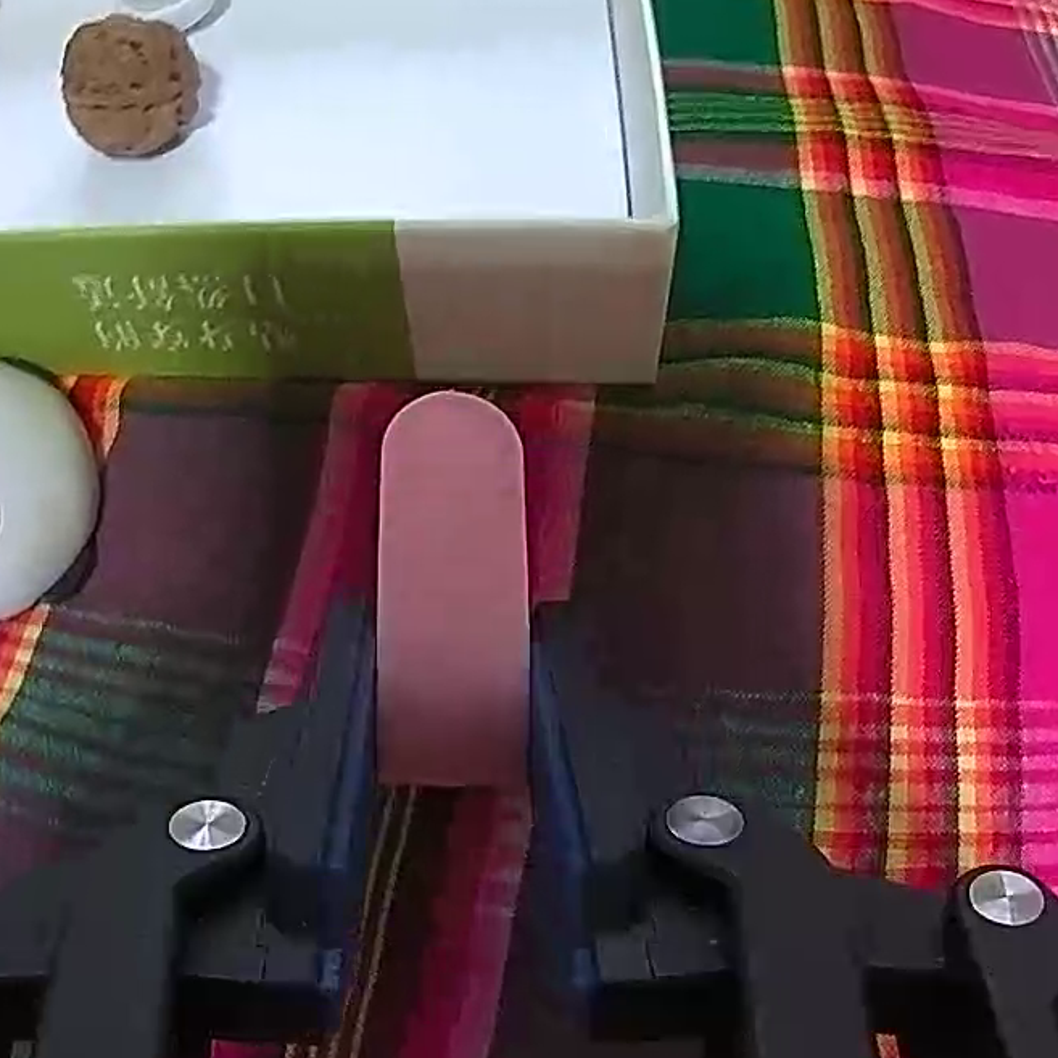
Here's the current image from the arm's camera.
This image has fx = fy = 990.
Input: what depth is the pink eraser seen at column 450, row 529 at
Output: Depth: 115 millimetres.
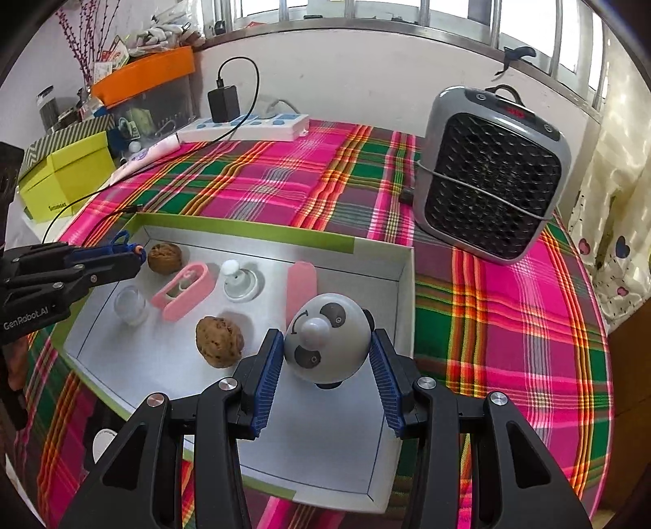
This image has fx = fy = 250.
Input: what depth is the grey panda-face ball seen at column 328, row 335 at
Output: Depth: 108 millimetres.
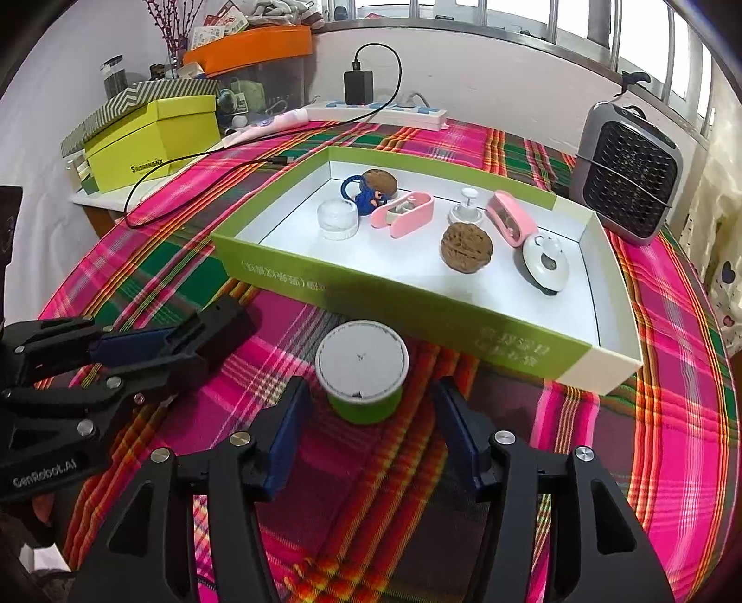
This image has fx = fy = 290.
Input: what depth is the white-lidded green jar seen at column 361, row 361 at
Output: Depth: 101 millimetres.
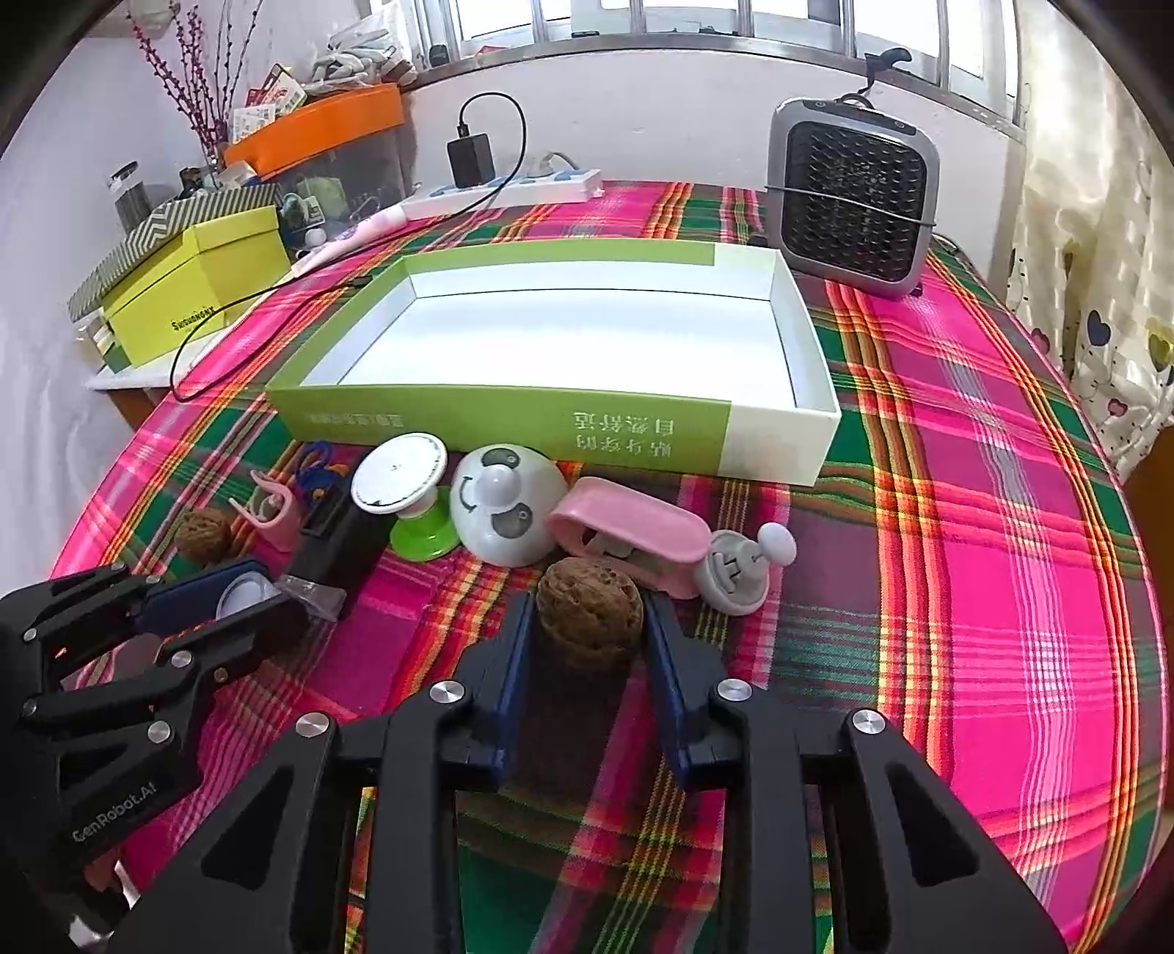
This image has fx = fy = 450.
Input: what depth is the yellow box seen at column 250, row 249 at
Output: Depth: 362 millimetres.
